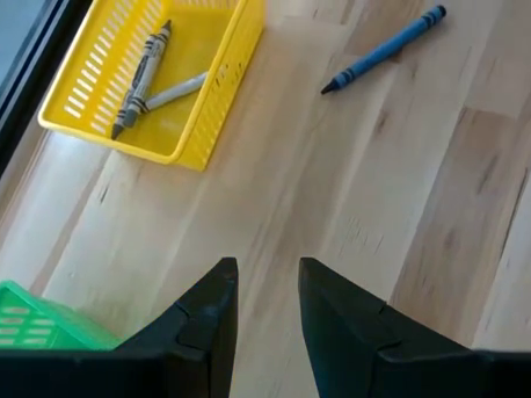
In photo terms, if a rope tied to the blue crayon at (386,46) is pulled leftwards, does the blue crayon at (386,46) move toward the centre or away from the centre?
toward the centre
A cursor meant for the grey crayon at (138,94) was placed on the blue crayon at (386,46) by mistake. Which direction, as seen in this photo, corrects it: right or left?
left
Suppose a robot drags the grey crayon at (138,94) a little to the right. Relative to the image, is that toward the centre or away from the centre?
toward the centre
